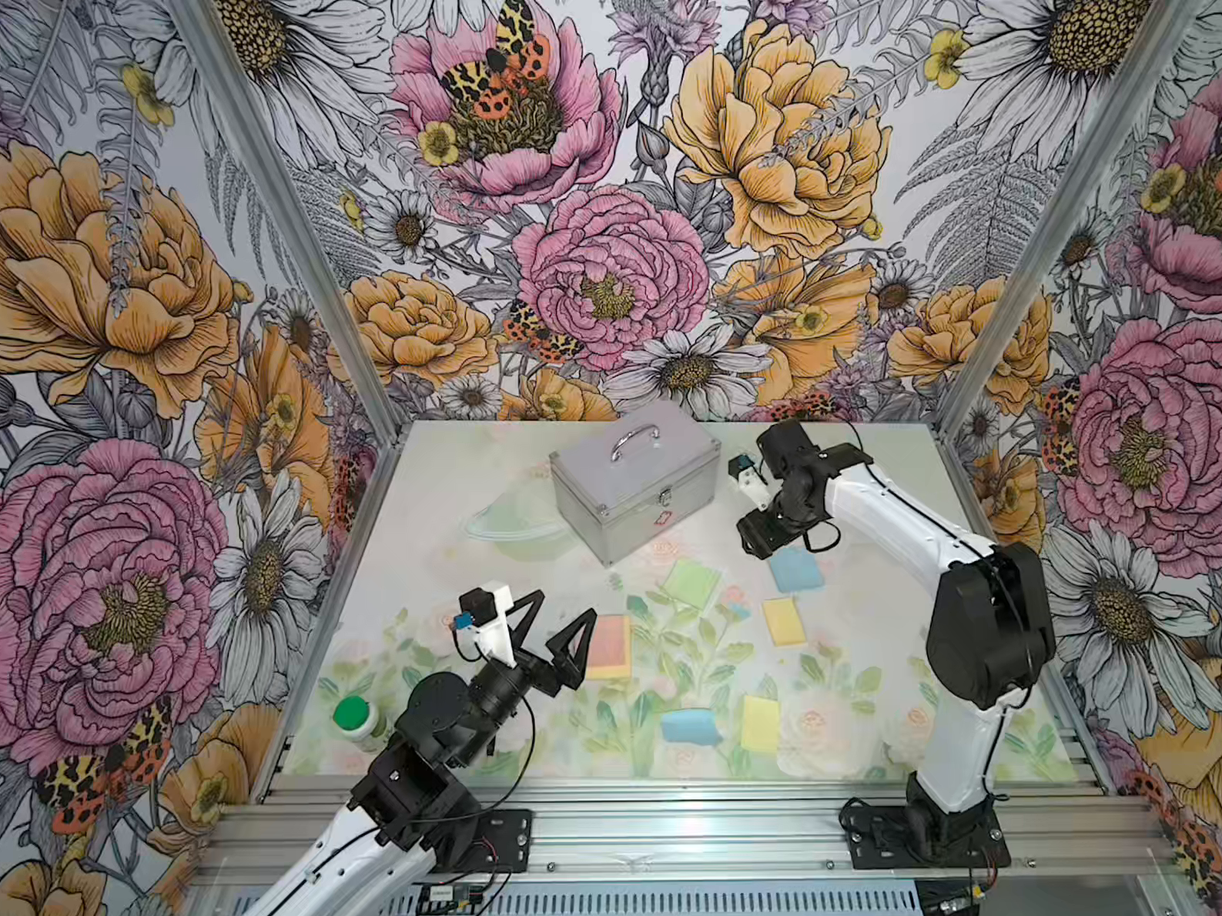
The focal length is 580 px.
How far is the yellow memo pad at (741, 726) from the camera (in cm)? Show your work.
Physical size ≈ 8.0 cm
Edges: (741, 697), (741, 755)
Size in pixels = 755 - 697 = 58 px
Distance = focal length · physical size / size in pixels = 580 · 8.0 / 58 = 80.0 cm
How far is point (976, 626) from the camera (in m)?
0.501
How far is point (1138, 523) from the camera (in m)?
0.799
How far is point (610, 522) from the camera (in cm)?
92.4
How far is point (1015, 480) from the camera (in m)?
1.065
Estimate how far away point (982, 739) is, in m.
0.572
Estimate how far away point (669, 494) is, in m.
0.973
